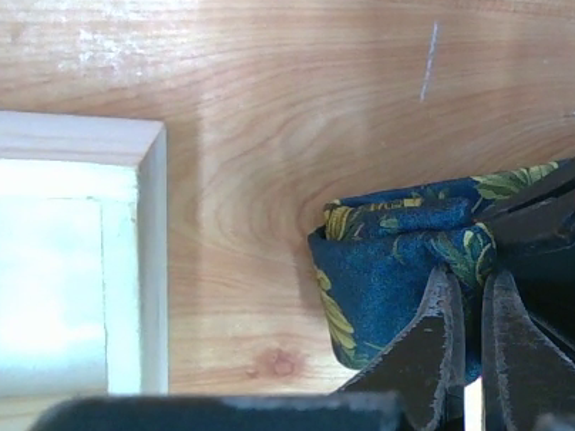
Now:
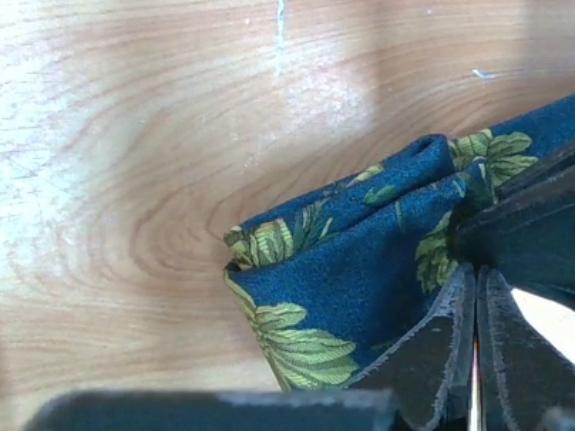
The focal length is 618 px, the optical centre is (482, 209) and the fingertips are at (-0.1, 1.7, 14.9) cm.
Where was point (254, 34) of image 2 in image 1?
[409, 68]
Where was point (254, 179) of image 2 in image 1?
[391, 179]
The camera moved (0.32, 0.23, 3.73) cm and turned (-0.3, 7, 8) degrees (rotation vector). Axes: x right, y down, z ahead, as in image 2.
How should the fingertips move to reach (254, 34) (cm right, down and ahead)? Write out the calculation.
Same point in image 1: (409, 68)
Lens distortion: small
With the camera's turn undone = (409, 68) rotated by (0.3, -7, -8) degrees = (311, 78)
Parallax in x = 311 - 254 = 57 px
Pixels from centre = 311 - 482 = -171 px
Depth = (focal length * move right - pixels from centre * move ahead) / parallax = (618 * 0.32 - (-171) * 3.73) / 57 = (197.76 - (-637.83)) / 57 = 835.59 / 57 = 14.7 cm
Right of the camera = (x - centre x) * depth / focal length = (254 - 482) * 14.7 / 618 = -5.4 cm
Down from the camera = (y - centre y) * depth / focal length = (34 - 209) * 14.7 / 618 = -4.2 cm
Offset = (right, down, depth) - fingertips = (-5.4, -4.2, 14.7) - (-0.1, 1.7, 14.9) = (-5.3, -5.9, -0.2) cm
Between the fingers? no
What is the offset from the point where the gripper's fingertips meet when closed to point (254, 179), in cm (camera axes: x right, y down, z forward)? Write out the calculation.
Same point in image 1: (391, 179)
Lens distortion: small
With the camera's turn undone = (391, 179) rotated by (0.3, -7, -8) degrees = (309, 194)
Parallax in x = 309 - 254 = 55 px
Pixels from centre = 309 - 482 = -173 px
Depth = (focal length * move right - pixels from centre * move ahead) / parallax = (618 * 0.32 - (-173) * 3.73) / 55 = (197.76 - (-645.29)) / 55 = 843.05 / 55 = 15.3 cm
Right of the camera = (x - centre x) * depth / focal length = (254 - 482) * 15.3 / 618 = -5.6 cm
Down from the camera = (y - centre y) * depth / focal length = (179 - 209) * 15.3 / 618 = -0.7 cm
Offset = (right, down, depth) - fingertips = (-5.6, -0.7, 15.3) - (-0.1, 1.7, 14.9) = (-5.5, -2.4, 0.4) cm
Between the fingers? no
